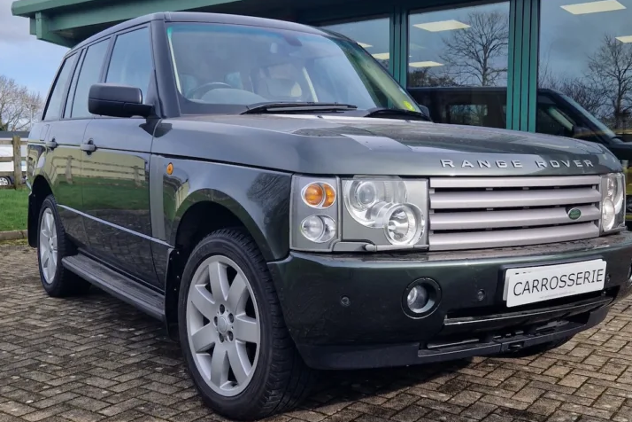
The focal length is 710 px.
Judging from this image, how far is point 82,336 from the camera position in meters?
4.54

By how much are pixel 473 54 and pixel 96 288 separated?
455cm

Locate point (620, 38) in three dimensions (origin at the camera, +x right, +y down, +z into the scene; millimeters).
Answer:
(2914, -1645, 6665)

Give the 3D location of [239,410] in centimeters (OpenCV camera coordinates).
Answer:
(-32, 84, 301)

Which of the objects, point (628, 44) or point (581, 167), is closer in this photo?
point (581, 167)

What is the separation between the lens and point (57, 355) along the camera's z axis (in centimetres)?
412

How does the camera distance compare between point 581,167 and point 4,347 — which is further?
point 4,347

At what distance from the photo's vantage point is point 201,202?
3180 mm

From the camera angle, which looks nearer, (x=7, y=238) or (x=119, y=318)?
(x=119, y=318)

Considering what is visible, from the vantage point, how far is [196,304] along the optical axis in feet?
10.6

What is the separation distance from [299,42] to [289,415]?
7.36 ft

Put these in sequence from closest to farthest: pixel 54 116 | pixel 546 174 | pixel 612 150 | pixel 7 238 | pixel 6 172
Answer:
pixel 546 174 → pixel 54 116 → pixel 612 150 → pixel 7 238 → pixel 6 172

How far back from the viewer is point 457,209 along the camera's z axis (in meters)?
2.77

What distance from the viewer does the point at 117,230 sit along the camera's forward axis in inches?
163

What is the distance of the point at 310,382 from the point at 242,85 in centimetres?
168

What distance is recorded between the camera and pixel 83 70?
206 inches

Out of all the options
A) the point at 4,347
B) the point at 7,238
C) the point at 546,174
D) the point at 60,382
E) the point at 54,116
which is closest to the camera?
the point at 546,174

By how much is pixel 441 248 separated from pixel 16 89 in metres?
63.1

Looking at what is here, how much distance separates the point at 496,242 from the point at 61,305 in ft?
12.4

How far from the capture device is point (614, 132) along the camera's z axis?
6687 mm

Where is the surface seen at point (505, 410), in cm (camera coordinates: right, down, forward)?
(87, 91, 325)

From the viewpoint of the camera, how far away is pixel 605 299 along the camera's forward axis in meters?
3.18

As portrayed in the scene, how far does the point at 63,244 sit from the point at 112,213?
52.9 inches
